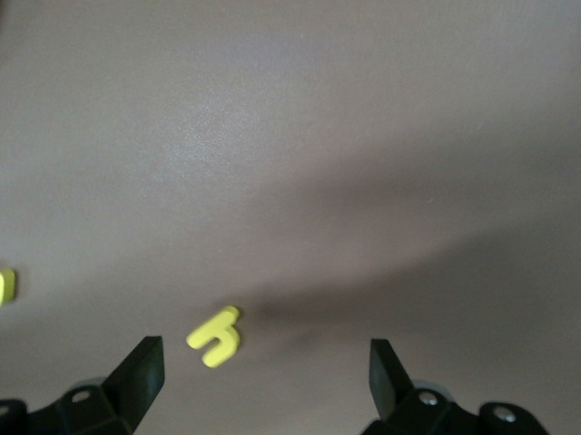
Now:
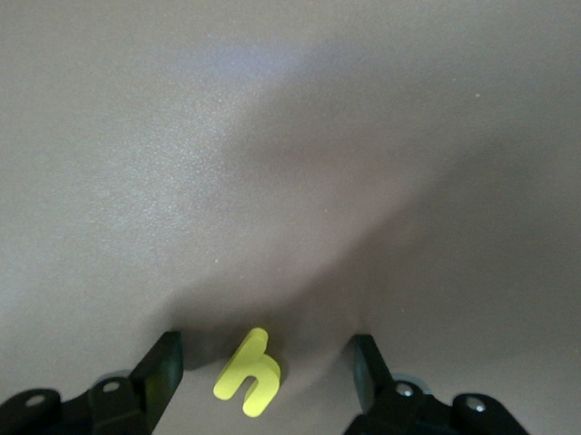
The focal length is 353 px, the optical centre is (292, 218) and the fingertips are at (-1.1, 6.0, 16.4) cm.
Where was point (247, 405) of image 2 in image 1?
[208, 358]
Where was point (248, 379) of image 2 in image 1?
[214, 339]
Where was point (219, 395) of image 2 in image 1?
[190, 344]
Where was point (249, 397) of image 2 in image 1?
[211, 352]
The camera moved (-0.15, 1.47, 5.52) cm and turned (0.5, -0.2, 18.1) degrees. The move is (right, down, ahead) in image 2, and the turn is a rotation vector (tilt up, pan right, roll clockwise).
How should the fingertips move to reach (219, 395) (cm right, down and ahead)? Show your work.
In image 1: (190, 344)
Lens distortion: small
Corrected for the turn = (190, 344) rotated by (-0.5, 0.2, -18.1) degrees = (236, 373)
Shift in y = 373 - 395 = -22 px
Pixels from centre = 373 - 218 = 155 px
Depth = (focal length * move down - pixels from centre * move ahead) / shift = (353 * 1.47 - 155 * 5.52) / (-22) = (518.91 - 855.6) / (-22) = -336.69 / (-22) = 15.3 cm
Right of the camera = (x - centre x) * depth / focal length = (219 - 292) * 15.3 / 353 = -3.2 cm
Down from the camera = (y - centre y) * depth / focal length = (395 - 218) * 15.3 / 353 = 7.7 cm
From the fingertips = (right, down, depth) - fingertips = (-3.2, 7.7, 15.3) - (-1.1, 6.0, 16.4) = (-2.1, 1.7, -1.1) cm
Between the fingers? maybe
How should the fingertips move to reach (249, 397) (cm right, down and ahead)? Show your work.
In image 1: (211, 352)
Lens distortion: small
Corrected for the turn = (211, 352) rotated by (-0.5, 0.2, -18.1) degrees = (258, 374)
Shift in y = 374 - 397 = -23 px
Pixels from centre = 374 - 218 = 156 px
Depth = (focal length * move down - pixels from centre * move ahead) / shift = (353 * 1.47 - 156 * 5.52) / (-23) = (518.91 - 861.12) / (-23) = -342.21 / (-23) = 14.9 cm
Right of the camera = (x - centre x) * depth / focal length = (249 - 292) * 14.9 / 353 = -1.8 cm
Down from the camera = (y - centre y) * depth / focal length = (397 - 218) * 14.9 / 353 = 7.6 cm
From the fingertips = (right, down, depth) - fingertips = (-1.8, 7.6, 14.9) - (-1.1, 6.0, 16.4) = (-0.7, 1.6, -1.5) cm
Between the fingers? maybe
